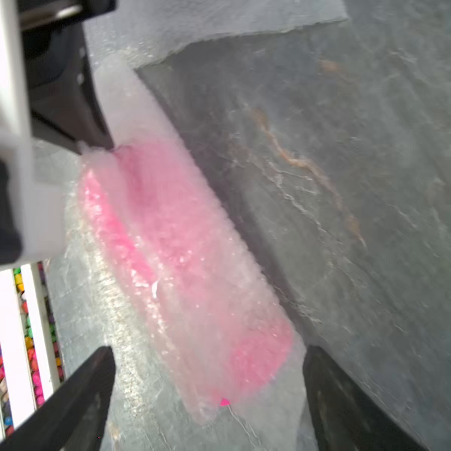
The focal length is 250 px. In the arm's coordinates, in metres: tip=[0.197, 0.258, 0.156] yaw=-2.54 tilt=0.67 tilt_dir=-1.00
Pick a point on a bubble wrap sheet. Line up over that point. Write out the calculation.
Bubble wrap sheet: pixel (148, 29)
Spot straight below the gripper: (204, 311)
Offset right in the image ≈ -0.067 m
Offset up in the image ≈ 0.281 m
Image right, in the arm's axes = (cos(yaw), sin(yaw)) = (cos(-2.54), sin(-2.54)) = (-0.824, -0.566)
Image up, in the arm's axes = (-sin(yaw), cos(yaw)) = (0.566, -0.824)
Move = offset right * image right + offset up * image up = -0.067 * (-0.824, -0.566) + 0.281 * (0.566, -0.824) = (0.214, -0.194) m
Goal = tip + move = (0.197, 0.258) + (0.214, -0.194) = (0.411, 0.064) m
Distance to move = sqrt(0.214^2 + (-0.194)^2) = 0.289 m
Already lined up (within 0.02 m)? 0.289 >= 0.02, so no
